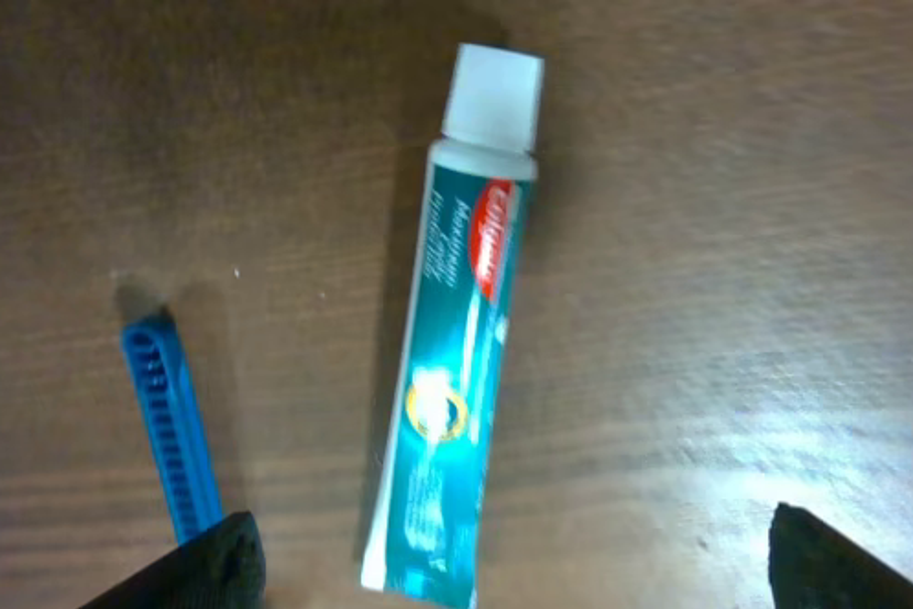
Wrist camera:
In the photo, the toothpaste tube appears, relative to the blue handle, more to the right.
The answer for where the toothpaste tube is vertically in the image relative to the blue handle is up.
